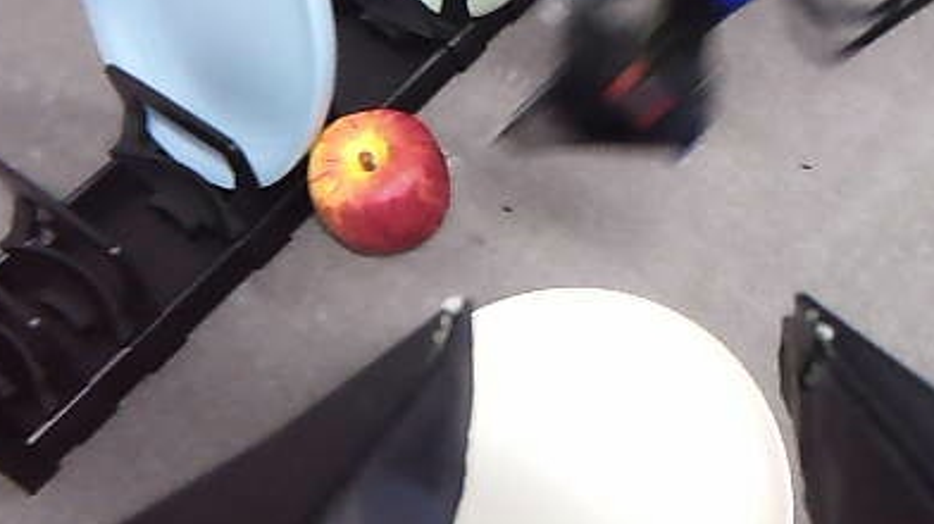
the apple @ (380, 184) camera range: 53.6 centimeters
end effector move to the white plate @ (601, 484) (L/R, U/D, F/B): left 1.3 centimeters, down 25.7 centimeters and forward 28.6 centimeters
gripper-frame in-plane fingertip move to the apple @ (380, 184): left 12.4 centimeters and down 14.8 centimeters
